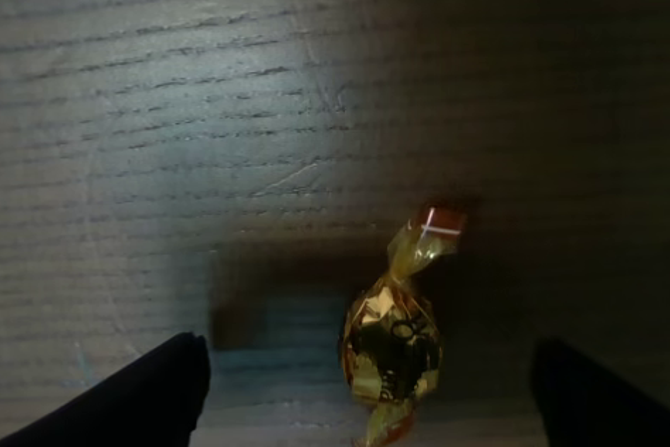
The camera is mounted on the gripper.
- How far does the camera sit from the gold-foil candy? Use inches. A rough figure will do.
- 4in
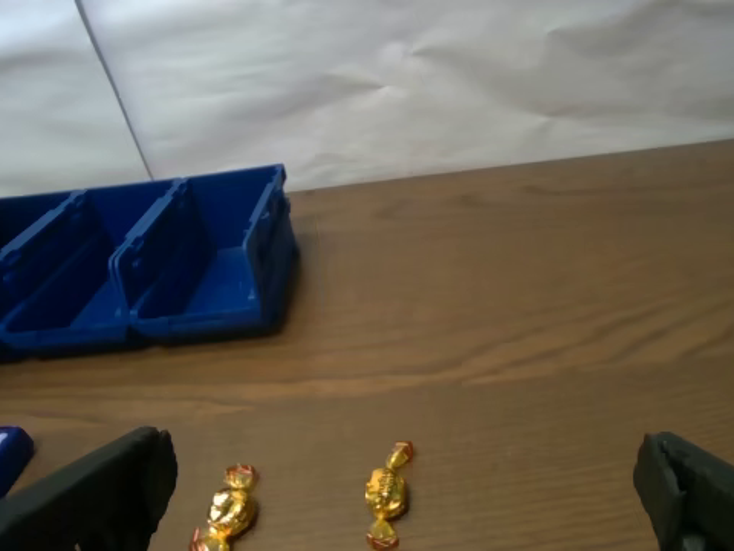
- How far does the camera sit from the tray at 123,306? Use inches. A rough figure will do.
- 14in
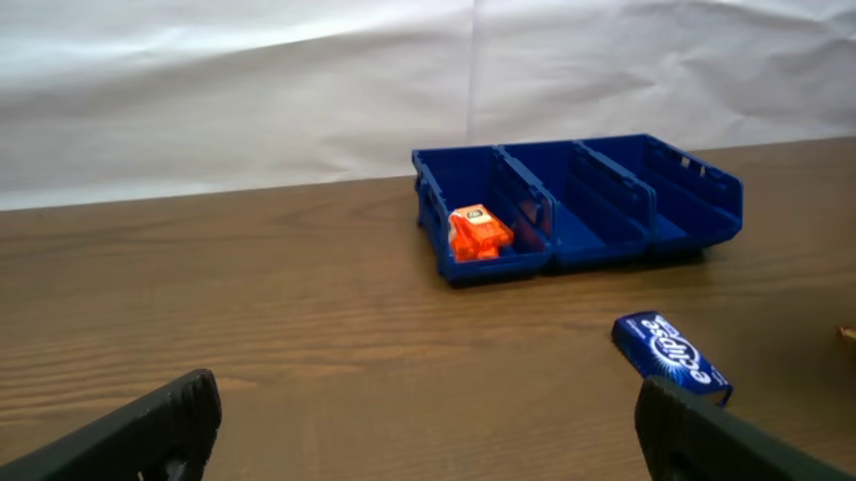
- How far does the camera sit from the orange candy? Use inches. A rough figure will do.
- 16in
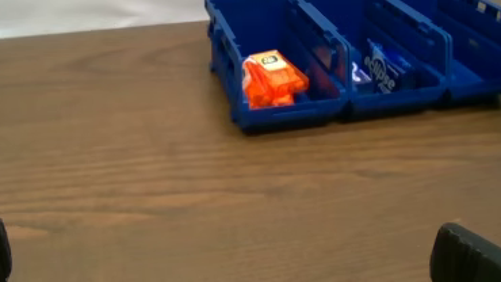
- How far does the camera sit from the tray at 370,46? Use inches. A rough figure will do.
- 19in
